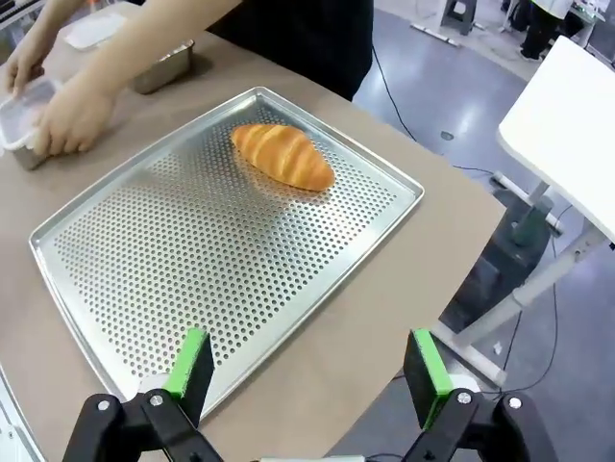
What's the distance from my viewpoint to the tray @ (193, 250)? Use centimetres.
35.6 centimetres
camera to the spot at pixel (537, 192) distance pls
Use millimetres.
1531 millimetres
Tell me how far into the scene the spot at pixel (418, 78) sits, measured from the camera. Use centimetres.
222.0 centimetres
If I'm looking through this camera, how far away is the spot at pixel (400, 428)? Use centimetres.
105.2 centimetres
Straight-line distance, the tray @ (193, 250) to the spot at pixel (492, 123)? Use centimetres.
229.3 centimetres
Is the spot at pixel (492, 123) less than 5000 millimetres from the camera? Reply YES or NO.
YES
